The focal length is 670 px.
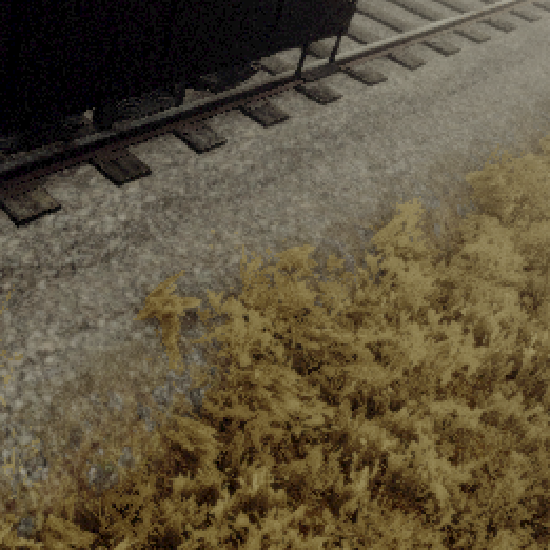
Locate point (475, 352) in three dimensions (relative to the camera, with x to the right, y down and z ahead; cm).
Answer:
(148, 53, 579)

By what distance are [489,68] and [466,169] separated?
2.97 m

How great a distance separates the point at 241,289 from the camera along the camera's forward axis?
5696 mm

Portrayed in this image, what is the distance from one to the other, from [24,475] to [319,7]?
4592 millimetres

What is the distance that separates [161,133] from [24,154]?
1396mm

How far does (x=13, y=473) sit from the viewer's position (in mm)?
4092

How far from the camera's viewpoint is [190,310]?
535 centimetres

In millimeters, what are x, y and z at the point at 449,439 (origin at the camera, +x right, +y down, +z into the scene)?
(1282, 1189, 5913)

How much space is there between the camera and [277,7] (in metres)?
5.58

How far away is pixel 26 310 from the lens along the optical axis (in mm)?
4831

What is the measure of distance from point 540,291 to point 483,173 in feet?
4.80

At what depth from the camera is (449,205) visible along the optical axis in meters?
7.73

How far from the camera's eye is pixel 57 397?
4.49 metres

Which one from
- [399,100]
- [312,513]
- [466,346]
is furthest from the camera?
[399,100]

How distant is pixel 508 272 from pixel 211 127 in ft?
10.4

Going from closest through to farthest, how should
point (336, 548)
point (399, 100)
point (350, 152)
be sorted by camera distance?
point (336, 548), point (350, 152), point (399, 100)

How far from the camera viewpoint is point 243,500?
4.75 meters

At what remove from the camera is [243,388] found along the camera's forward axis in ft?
17.1

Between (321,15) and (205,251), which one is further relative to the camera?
(321,15)

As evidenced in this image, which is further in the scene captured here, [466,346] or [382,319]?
[382,319]

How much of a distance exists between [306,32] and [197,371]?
3.28m

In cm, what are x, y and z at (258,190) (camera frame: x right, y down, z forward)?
(-18, -85, 666)
